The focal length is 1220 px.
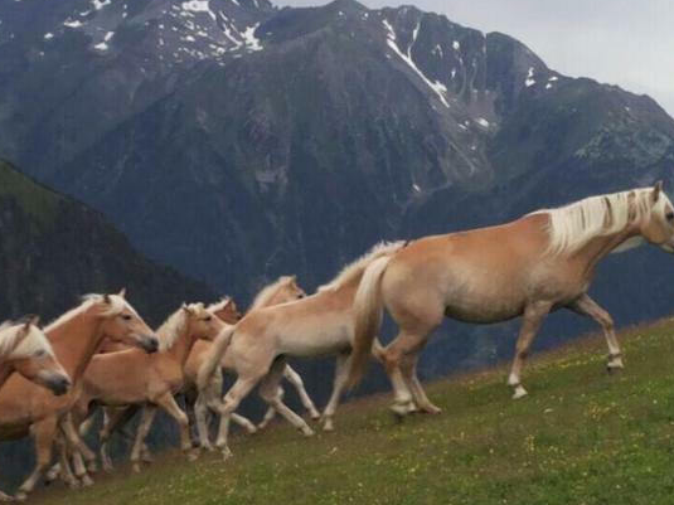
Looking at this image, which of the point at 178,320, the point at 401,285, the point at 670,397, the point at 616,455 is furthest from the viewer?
the point at 178,320

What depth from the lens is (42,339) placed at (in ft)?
84.6

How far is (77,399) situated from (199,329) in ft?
11.7

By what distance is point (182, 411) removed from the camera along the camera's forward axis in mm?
30270

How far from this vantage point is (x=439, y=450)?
2086 centimetres

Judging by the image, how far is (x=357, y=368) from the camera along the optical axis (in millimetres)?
26775

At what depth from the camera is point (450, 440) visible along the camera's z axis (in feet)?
70.3

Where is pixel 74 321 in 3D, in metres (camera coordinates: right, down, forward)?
(-6.18, 1.62, 28.38)

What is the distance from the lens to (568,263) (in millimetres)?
24606

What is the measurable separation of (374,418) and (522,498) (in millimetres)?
11073

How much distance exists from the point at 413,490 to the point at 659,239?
387 inches

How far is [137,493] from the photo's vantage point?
24588mm

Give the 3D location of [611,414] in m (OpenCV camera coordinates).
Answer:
(4.55, 2.73, 20.74)

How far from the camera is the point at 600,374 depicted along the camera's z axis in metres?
26.1

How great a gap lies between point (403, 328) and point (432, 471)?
18.7 feet

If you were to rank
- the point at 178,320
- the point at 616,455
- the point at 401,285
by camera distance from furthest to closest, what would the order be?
the point at 178,320 → the point at 401,285 → the point at 616,455

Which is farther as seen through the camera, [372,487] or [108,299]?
[108,299]

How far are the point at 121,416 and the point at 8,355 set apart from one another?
22.8 feet

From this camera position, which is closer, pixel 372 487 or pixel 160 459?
pixel 372 487

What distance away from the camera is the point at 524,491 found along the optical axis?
55.8ft

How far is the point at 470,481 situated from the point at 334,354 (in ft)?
33.0

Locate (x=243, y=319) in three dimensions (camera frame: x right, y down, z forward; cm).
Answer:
(-214, 154, 2799)
